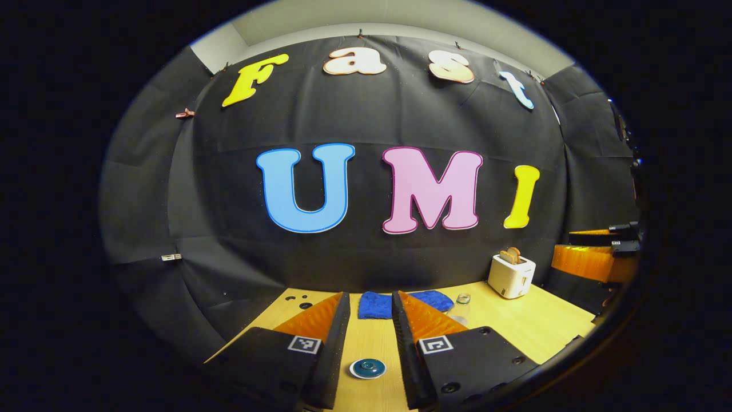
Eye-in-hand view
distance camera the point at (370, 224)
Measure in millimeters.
585 millimeters
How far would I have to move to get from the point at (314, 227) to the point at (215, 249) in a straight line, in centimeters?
48.7 centimeters
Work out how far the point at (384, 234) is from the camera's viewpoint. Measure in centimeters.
59.0 centimeters
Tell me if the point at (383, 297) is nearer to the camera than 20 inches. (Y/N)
N
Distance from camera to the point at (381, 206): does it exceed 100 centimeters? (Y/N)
N
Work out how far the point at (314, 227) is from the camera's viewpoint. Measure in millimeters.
574 millimeters
